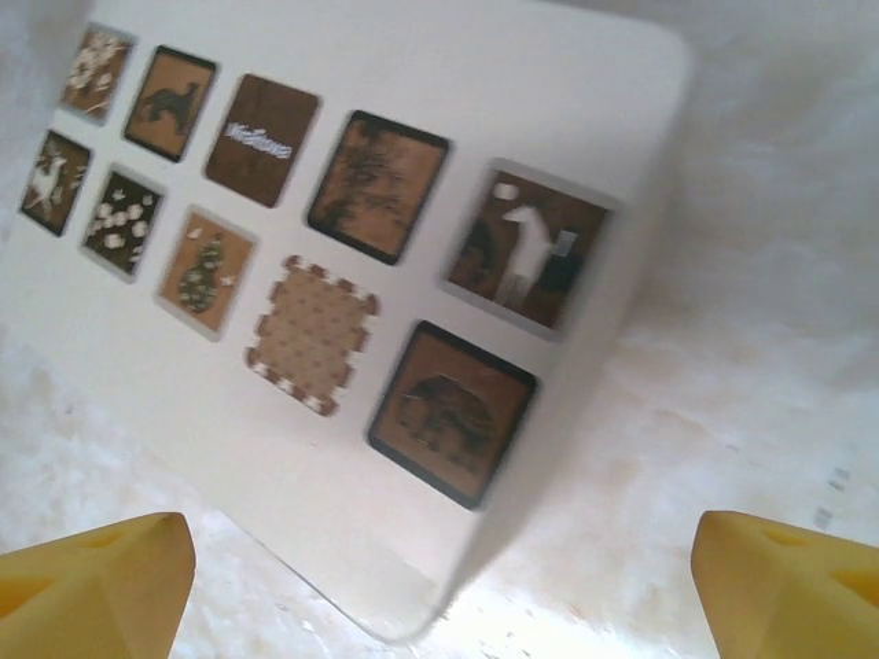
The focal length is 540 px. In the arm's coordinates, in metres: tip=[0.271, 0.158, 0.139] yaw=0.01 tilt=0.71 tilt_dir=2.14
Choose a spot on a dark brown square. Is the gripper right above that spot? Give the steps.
Dark brown square: pixel (264, 131)
Going straight down, the gripper lands at: (579, 466)
Error right in the picture ≈ -0.083 m
Error up in the picture ≈ 0.115 m
Picture right, in the arm's axes = (cos(yaw), sin(yaw)) = (cos(0.01), sin(0.01)) = (1.000, 0.010)
Picture up, in the arm's axes = (-sin(yaw), cos(yaw)) = (-0.010, 1.000)
Move = error right · picture right + error up · picture up = -0.083 · (1.000, 0.010) + 0.115 · (-0.010, 1.000) = (-0.084, 0.114) m
New position = tip + move = (0.271, 0.158) + (-0.084, 0.114) = (0.187, 0.272) m
Length of the move = √((-0.084)² + 0.114²) = 0.142 m
Lined up (within 0.02 m)? 0.142 ≥ 0.02, so no
